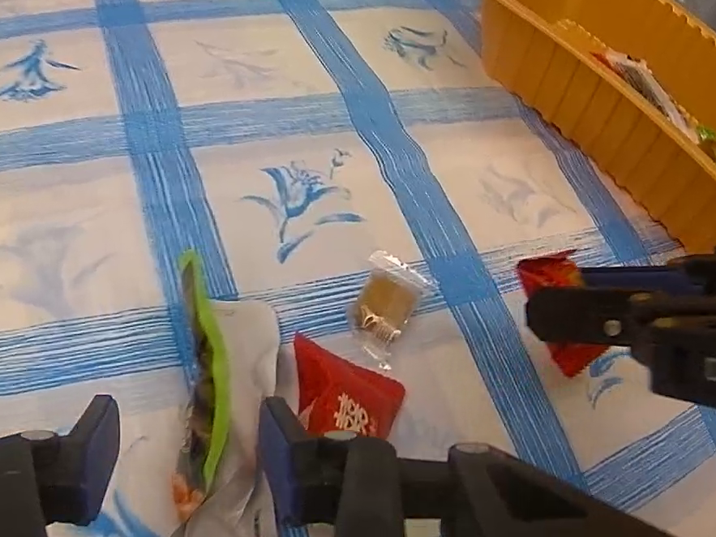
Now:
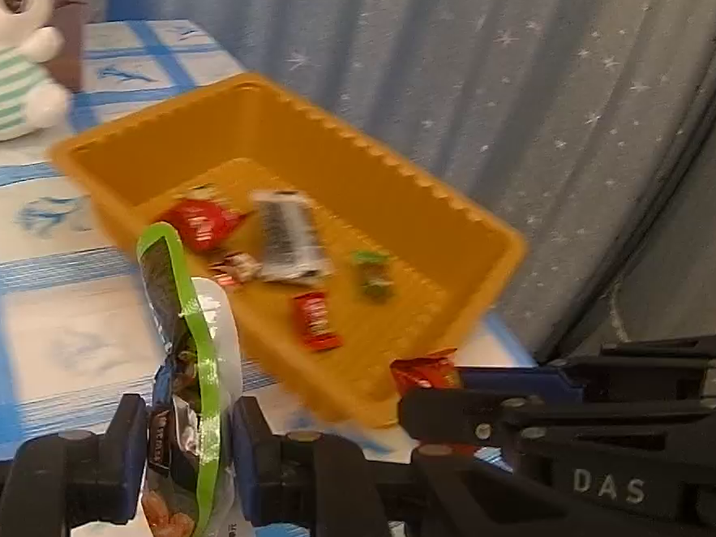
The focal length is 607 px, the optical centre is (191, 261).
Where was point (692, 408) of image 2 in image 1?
on the gripper
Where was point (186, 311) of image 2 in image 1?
moved
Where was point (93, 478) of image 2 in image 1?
on the gripper
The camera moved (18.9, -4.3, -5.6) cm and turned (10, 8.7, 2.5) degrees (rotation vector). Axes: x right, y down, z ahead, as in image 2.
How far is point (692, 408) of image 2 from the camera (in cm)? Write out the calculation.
In image 1: it moves with the camera, so can't triangulate
Estimated depth ~ 11.7 cm
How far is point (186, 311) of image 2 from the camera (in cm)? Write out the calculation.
In image 1: it moved, so can't triangulate
Estimated depth ~ 14.6 cm
